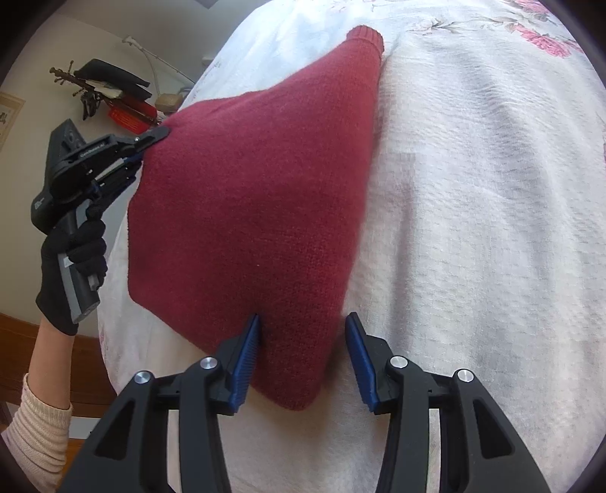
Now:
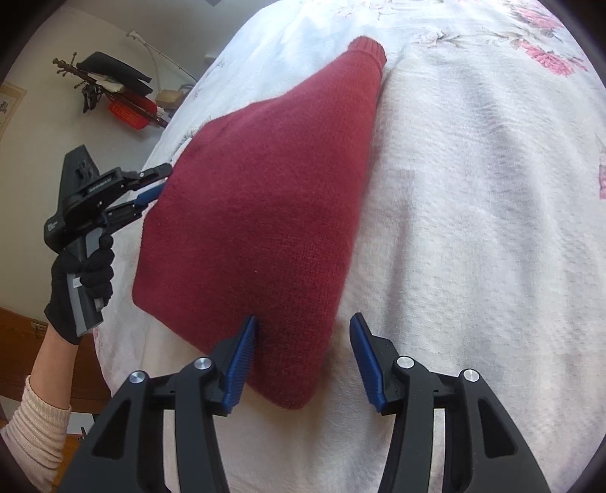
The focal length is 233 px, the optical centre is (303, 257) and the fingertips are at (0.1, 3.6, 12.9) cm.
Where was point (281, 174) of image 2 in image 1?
[284, 160]
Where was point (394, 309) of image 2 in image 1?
[400, 298]
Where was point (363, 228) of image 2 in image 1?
[366, 215]
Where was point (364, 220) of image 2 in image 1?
[365, 206]
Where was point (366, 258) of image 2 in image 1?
[367, 244]
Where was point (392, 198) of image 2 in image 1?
[394, 182]
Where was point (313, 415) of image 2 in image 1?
[318, 415]
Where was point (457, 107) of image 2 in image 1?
[456, 89]
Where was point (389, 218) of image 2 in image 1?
[391, 203]
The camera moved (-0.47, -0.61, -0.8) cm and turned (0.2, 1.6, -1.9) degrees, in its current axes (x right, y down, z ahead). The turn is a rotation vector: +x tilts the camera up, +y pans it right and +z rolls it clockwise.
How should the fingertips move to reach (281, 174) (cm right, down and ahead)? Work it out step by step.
Same point in image 1: (284, 160)
Lens distortion: too large to triangulate
Depth by eye ~ 14.5 cm
Right of the camera ~ -1.4 cm
Down from the camera ~ -5.5 cm
From the fingertips = (right, down, depth) - fingertips = (-1.4, -5.5, 14.5) - (0.1, 3.6, 12.9) = (-1.5, -9.1, 1.6) cm
Between the fingers? no
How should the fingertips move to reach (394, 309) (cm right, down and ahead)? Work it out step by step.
Same point in image 1: (400, 298)
Lens distortion: small
Without the rotation = (400, 298) rotated by (-0.2, -1.6, 1.9) degrees = (391, 301)
Parallax in y = 301 - 309 = -8 px, too small to triangulate
Depth by eye ~ 12.6 cm
Right of the camera ~ 5.3 cm
Down from the camera ~ 3.0 cm
From the fingertips = (right, down, depth) - fingertips = (5.3, 3.0, 12.6) - (0.1, 3.6, 12.9) = (5.2, -0.6, -0.3) cm
Between the fingers? no
